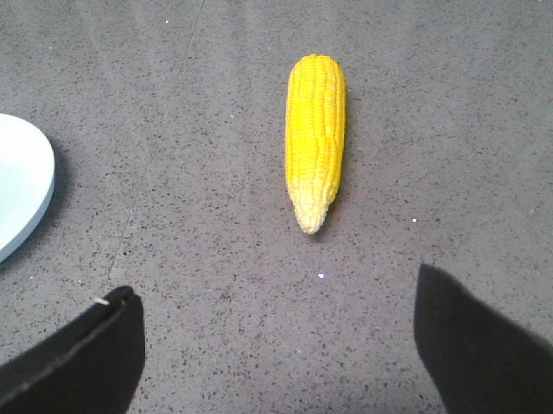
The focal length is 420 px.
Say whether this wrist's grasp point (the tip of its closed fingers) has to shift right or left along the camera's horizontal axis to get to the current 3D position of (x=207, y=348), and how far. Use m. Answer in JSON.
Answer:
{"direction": "left", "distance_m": 0.044}

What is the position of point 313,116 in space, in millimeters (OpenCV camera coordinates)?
(31, -63, 335)

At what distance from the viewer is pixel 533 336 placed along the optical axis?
83 mm

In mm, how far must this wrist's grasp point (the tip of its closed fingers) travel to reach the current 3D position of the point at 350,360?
165

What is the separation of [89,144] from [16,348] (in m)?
0.181

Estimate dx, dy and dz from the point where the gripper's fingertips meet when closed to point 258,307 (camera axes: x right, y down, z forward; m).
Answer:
(-0.013, 0.042, 0.167)

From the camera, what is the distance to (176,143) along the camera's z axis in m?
0.382

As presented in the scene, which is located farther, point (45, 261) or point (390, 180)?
point (390, 180)

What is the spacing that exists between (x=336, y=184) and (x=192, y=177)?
0.123m

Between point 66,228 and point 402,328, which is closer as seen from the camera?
point 402,328

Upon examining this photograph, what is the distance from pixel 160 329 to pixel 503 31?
0.480 meters

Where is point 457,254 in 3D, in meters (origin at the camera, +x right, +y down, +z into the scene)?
(0.131, 0.041, 0.306)

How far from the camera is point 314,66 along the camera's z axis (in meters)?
0.372

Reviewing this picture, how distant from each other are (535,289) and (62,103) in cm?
43.2

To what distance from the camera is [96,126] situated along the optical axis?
398 millimetres

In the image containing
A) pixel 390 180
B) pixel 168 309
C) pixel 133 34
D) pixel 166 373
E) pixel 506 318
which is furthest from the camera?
pixel 133 34

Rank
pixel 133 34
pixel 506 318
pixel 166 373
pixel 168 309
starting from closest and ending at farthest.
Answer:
pixel 506 318
pixel 166 373
pixel 168 309
pixel 133 34

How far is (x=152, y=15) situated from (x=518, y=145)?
16.88 inches

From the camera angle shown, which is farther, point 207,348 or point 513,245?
point 513,245

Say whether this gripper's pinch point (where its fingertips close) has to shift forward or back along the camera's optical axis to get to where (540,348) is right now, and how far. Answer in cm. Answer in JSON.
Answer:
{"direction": "back", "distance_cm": 3.9}

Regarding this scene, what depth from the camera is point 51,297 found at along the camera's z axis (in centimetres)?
29.2

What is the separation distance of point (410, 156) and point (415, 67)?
0.132 m

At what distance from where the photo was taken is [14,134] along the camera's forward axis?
375 millimetres

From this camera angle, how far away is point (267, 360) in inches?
10.33

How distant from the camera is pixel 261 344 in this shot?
26.8 centimetres

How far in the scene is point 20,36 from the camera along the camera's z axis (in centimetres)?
49.8

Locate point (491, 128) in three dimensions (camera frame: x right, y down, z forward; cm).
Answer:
(19.6, -6.1, 38.6)
